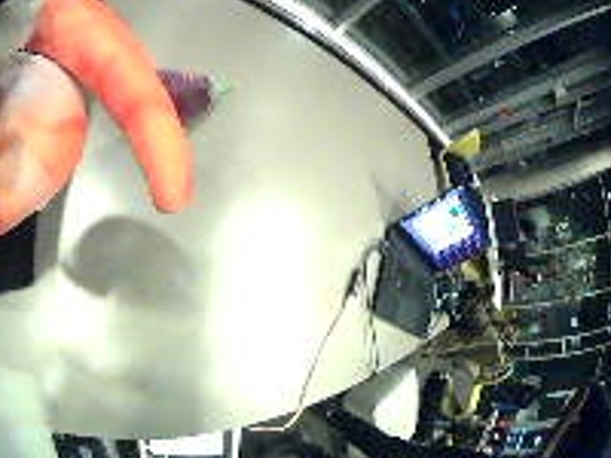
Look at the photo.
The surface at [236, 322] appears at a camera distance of 33.2 centimeters.
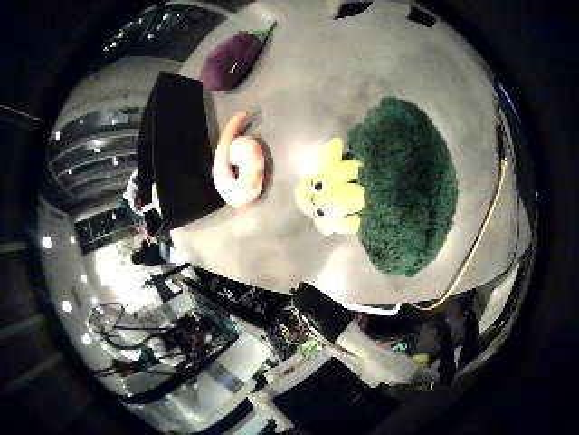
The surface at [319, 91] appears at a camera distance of 14.8 centimeters.
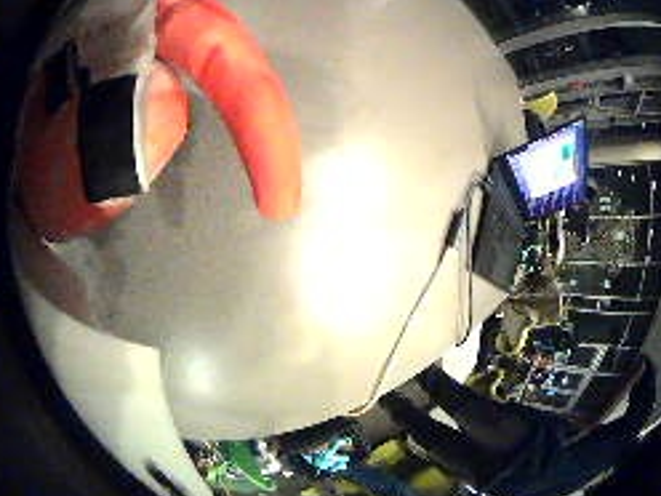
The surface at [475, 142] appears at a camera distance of 28.7 centimeters.
